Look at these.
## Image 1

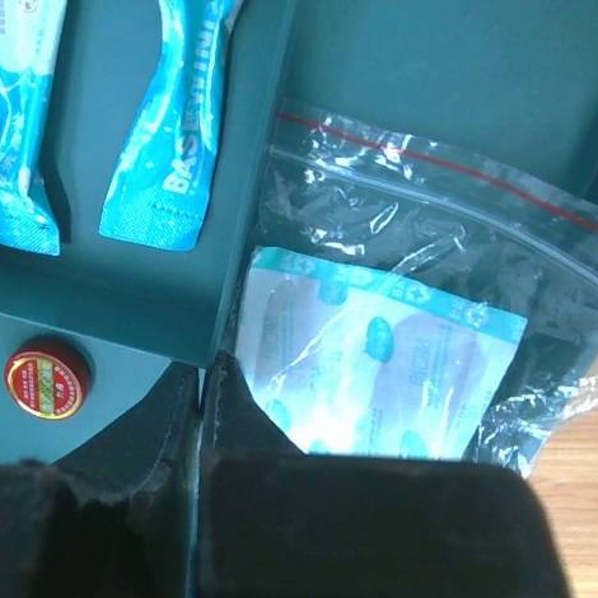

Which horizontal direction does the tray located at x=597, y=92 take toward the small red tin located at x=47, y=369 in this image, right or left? Left.
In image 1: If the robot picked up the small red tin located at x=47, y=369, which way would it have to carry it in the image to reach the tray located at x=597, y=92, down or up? Up.
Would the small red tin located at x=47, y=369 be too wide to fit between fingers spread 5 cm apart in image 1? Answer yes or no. No.
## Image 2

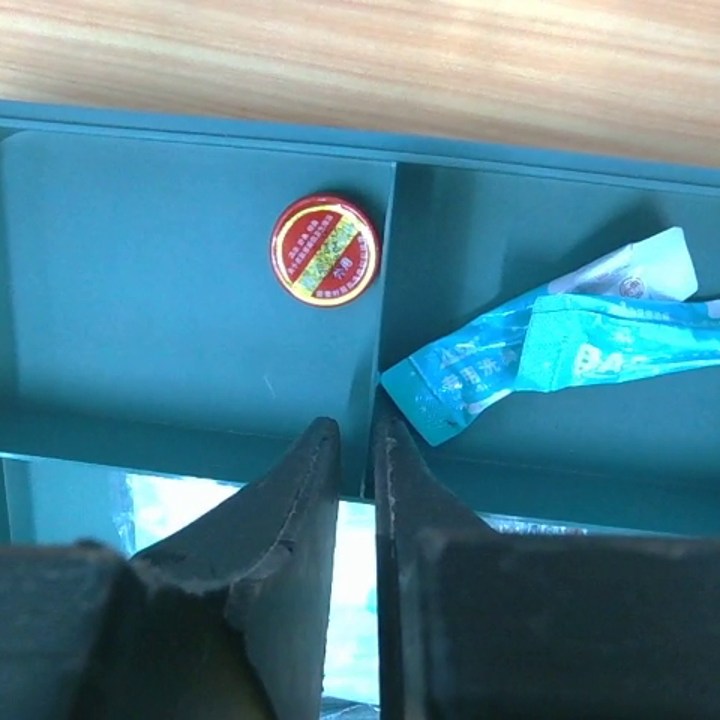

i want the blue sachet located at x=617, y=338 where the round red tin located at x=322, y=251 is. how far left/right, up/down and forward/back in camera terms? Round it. 6 cm left, 2 cm up and 0 cm forward.
